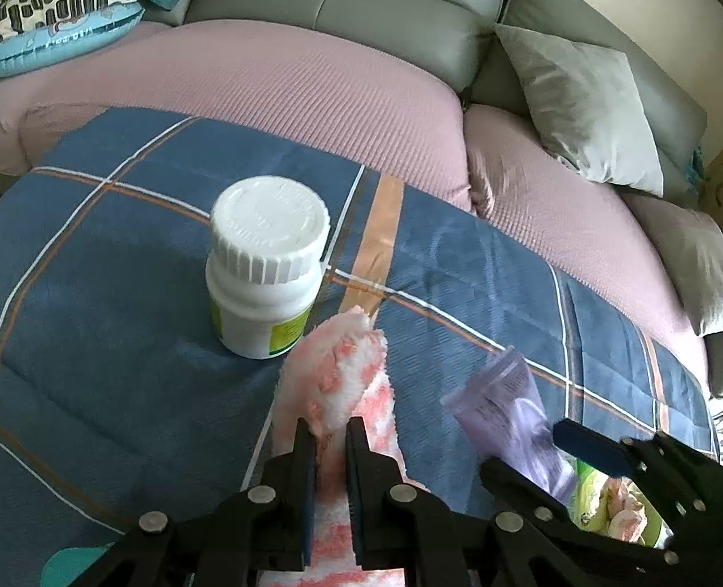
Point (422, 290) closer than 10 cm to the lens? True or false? False.
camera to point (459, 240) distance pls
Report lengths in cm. Somewhere near 31.0 cm.
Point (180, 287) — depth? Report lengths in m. Looks like 0.200 m.
